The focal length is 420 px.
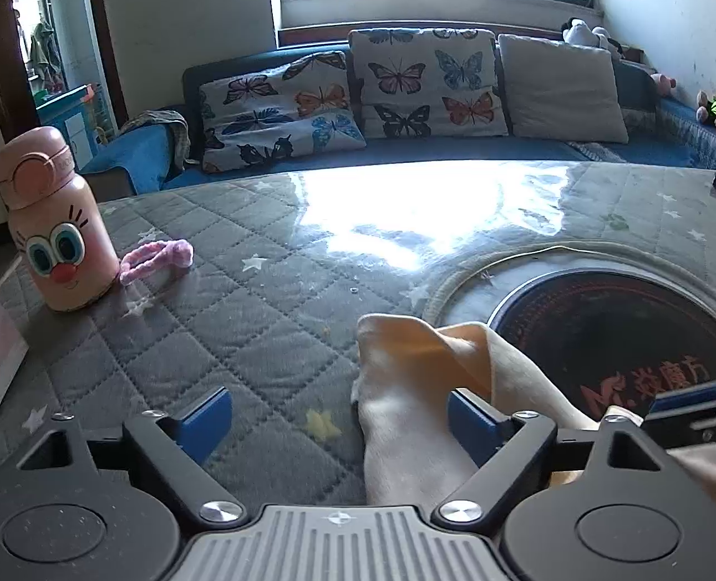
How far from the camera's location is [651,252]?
1.047 ft

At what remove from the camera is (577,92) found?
4.910 ft

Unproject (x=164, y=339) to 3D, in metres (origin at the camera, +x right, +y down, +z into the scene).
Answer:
(-0.135, 0.034, 0.265)

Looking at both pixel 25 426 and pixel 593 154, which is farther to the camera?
pixel 593 154

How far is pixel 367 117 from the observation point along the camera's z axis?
5.109 ft

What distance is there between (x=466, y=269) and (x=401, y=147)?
1.28 meters

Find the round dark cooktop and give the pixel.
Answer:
(616, 337)

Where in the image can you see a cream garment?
(411, 426)

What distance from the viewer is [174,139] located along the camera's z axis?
138.9cm

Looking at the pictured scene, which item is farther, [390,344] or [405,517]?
[390,344]

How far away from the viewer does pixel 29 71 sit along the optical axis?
223.8 cm

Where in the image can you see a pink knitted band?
(156, 260)

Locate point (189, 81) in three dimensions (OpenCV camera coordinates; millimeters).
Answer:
(-719, -910, 1516)

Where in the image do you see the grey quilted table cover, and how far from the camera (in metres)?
(228, 304), 0.292 metres

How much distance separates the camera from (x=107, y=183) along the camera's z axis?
1063 millimetres

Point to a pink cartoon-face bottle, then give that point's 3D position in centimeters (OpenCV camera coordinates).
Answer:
(53, 232), at (-23.2, -4.5, 25.0)

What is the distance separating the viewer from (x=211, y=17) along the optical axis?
1459 mm

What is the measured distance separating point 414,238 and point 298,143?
1.20m

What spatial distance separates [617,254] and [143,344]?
0.40 m

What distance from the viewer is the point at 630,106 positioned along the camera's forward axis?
1.58 meters

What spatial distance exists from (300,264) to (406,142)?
1335 mm

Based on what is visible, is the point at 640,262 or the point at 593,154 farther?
the point at 593,154
